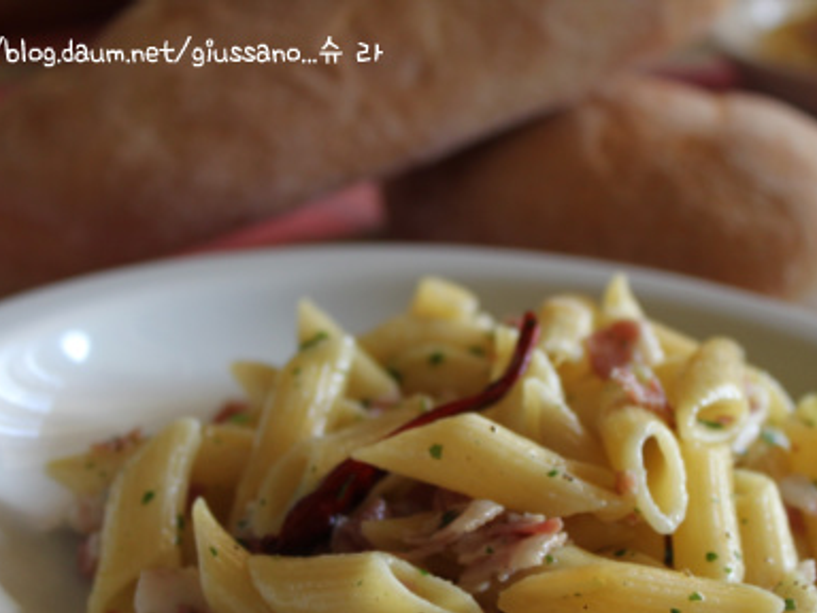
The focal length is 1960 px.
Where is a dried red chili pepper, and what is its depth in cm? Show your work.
Location: (364, 475)
Endpoints: (262, 552), (537, 333)
Size in pixels = √((537 - 262)² + (552 - 333)²) = 352 px
Actual size ≈ 6.0 cm
Depth = focal length · actual size / size in pixels = 1960 · 6.0 / 352 = 33.4 cm
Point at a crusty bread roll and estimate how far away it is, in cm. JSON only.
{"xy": [688, 201], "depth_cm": 50.0}
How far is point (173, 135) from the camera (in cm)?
49.1
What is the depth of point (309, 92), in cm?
50.0
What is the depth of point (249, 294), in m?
0.44
